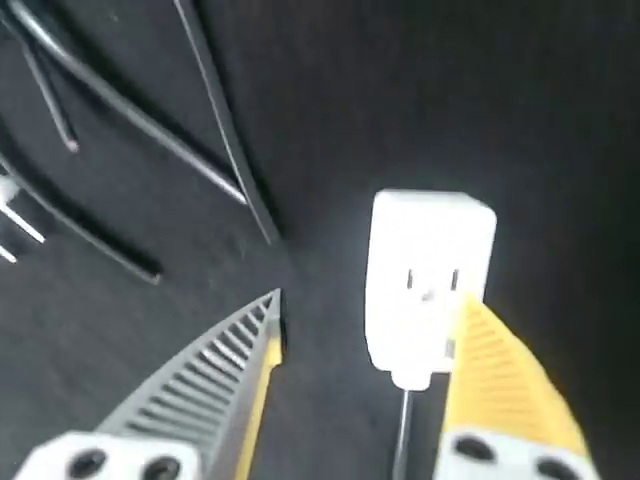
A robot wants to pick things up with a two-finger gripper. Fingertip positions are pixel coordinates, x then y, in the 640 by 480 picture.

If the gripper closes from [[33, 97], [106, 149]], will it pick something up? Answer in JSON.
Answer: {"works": false, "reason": "slips"}

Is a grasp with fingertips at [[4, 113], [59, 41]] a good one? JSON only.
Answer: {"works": false, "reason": "slips"}

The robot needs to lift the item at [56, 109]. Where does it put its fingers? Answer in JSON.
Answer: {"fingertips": [[18, 151], [125, 89]]}

